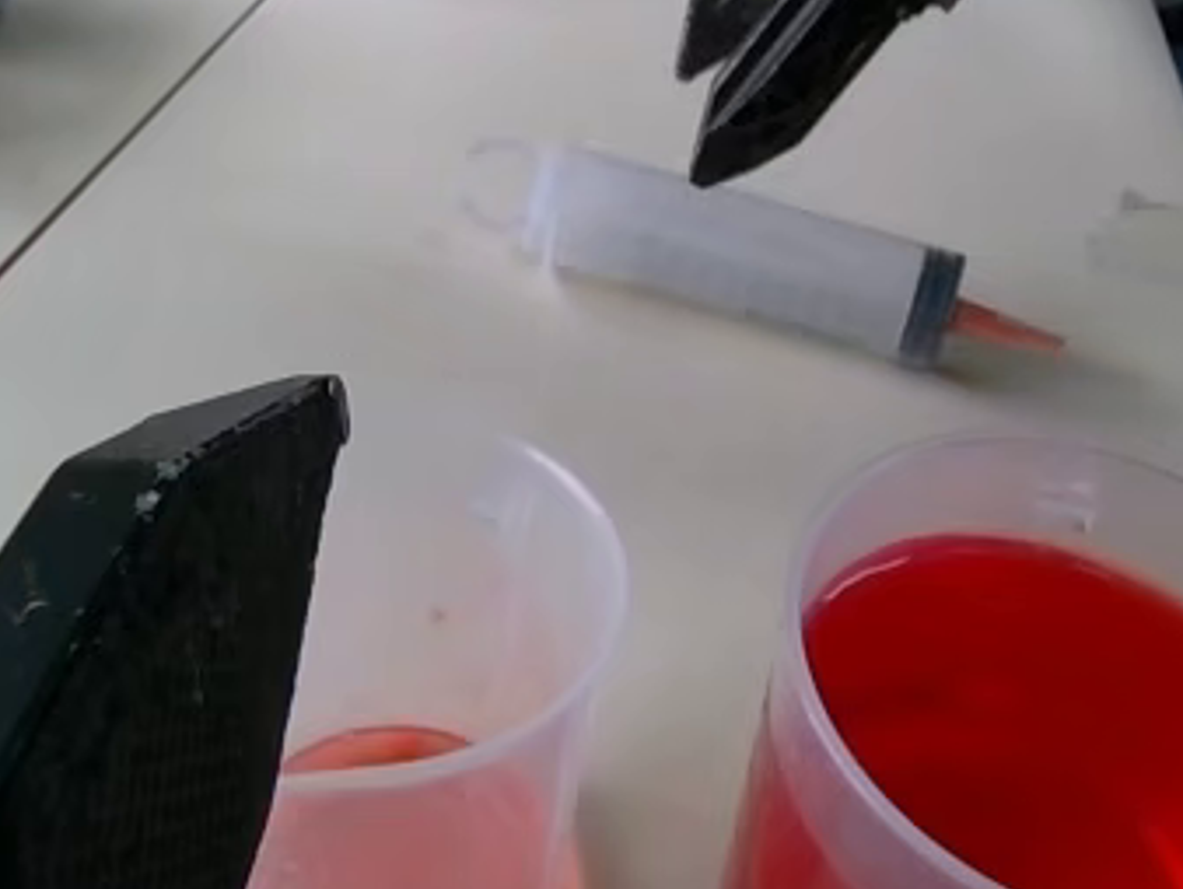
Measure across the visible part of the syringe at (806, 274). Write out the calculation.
Real size: about 16.8 cm
Edges: (528, 198), (1061, 345)
Apparent size = sqrt((1061 - 528)^2 + (345 - 198)^2) = 553 px
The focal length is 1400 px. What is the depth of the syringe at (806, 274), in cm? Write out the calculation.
Depth = focal length * real size / apparent size = 1400 * 16.8 / 553 = 42.5 cm
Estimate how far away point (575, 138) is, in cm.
49.2
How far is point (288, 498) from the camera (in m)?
0.091
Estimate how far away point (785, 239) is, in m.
0.404
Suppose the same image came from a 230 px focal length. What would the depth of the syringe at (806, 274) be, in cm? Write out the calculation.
Depth = focal length * real size / apparent size = 230 * 16.8 / 553 = 7.0 cm
